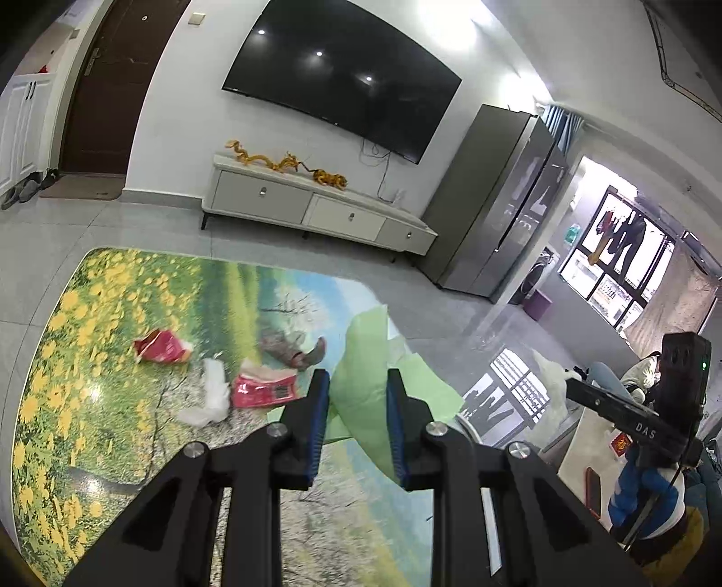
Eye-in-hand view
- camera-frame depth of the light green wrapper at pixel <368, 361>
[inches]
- It's roughly 4.4 inches from the lens.
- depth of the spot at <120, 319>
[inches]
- It's roughly 10.2 inches from the lens.
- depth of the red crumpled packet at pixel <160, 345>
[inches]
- It's roughly 9.7 inches from the lens.
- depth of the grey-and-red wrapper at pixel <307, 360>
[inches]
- It's roughly 13.3 inches from the lens.
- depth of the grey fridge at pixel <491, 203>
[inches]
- It's roughly 74.4 inches from the lens.
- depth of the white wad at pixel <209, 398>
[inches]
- It's roughly 9.3 inches from the lens.
